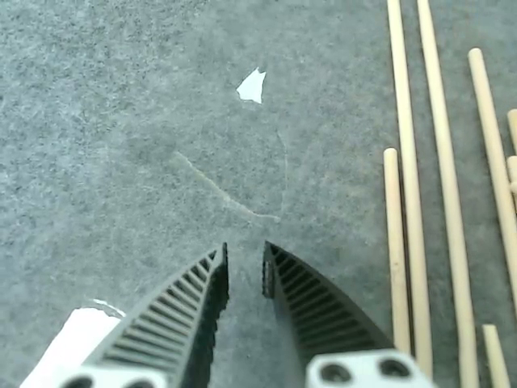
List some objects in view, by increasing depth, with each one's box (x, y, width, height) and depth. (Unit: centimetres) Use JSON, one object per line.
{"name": "wooden dowel rod", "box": [483, 325, 28, 63], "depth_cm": 13.6}
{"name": "wooden dowel rod", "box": [418, 0, 61, 388], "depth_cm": 14.2}
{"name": "wooden dowel rod", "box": [384, 148, 27, 207], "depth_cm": 14.3}
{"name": "wooden dowel rod", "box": [387, 0, 46, 378], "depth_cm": 14.8}
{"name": "white paper scrap", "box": [20, 308, 100, 80], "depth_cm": 15.0}
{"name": "wooden dowel rod", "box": [469, 48, 48, 268], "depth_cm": 15.1}
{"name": "wooden dowel rod", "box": [506, 156, 11, 56], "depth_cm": 15.7}
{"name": "wooden dowel rod", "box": [507, 109, 10, 45], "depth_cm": 16.5}
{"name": "white paper scrap", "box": [237, 68, 29, 35], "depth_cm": 17.8}

